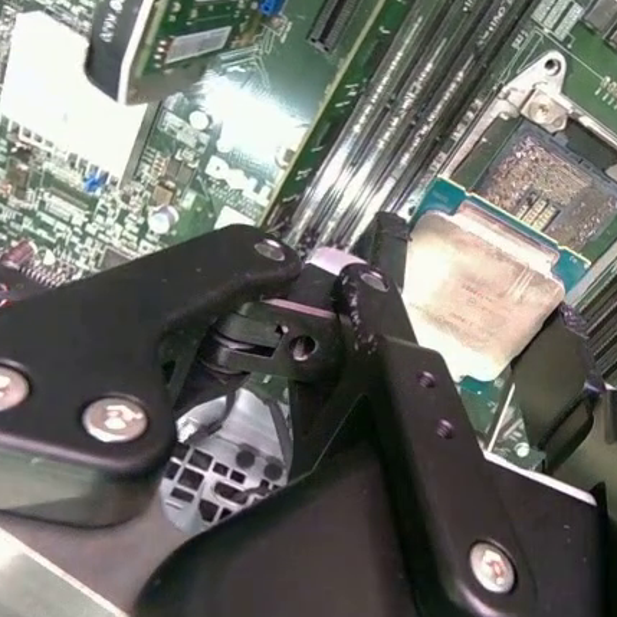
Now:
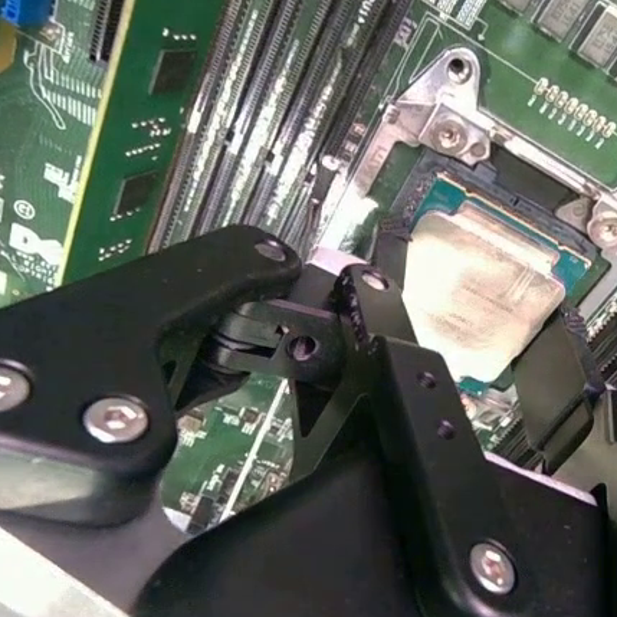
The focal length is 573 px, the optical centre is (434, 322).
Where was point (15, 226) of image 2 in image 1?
[213, 157]
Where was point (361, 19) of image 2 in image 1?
[491, 28]
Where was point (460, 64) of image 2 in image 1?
[553, 63]
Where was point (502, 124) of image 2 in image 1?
[576, 106]
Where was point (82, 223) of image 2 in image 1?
[303, 150]
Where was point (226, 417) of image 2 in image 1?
hidden
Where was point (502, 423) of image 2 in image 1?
hidden
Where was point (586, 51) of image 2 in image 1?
out of view
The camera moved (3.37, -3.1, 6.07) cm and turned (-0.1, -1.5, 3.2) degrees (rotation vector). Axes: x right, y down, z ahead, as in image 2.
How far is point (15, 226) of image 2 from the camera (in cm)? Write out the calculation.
Same point in image 1: (213, 157)
Lens distortion: too large to triangulate
Depth by eye ~ 15.3 cm
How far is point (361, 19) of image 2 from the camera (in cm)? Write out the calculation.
Same point in image 1: (491, 28)
Lens distortion: small
Corrected for the turn = (491, 28) rotated by (0.1, 1.5, -3.2) degrees = (490, 23)
Shift in x = 490 - 361 = 129 px
Pixels from centre = 490 - 434 = 56 px
Depth = (focal length * move right - pixels from centre * move ahead) / shift = (573 * 3.37 - 56 * 6.07) / 129 = (1931.01 - 339.92) / 129 = 1591.09 / 129 = 12.3 cm
